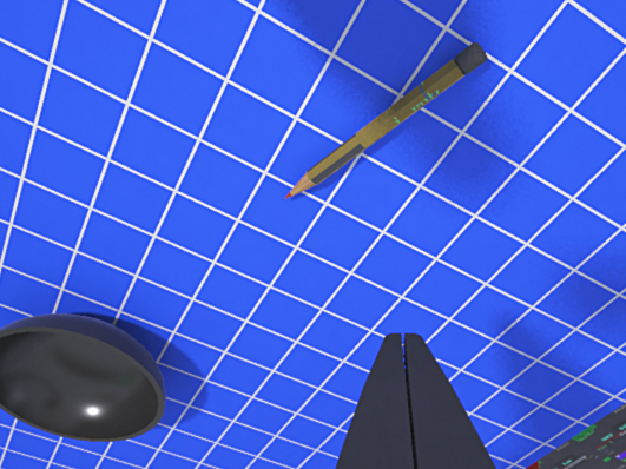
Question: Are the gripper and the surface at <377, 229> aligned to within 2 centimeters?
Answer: No.

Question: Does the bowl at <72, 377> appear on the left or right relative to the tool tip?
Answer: Left for the bowl.

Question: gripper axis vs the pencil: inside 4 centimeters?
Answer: Yes.

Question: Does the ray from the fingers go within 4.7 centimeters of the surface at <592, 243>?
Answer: No.

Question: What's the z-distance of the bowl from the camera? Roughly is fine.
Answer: 29 centimeters, roughly.

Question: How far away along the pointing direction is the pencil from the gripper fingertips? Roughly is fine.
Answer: About 9 centimeters along the axis.

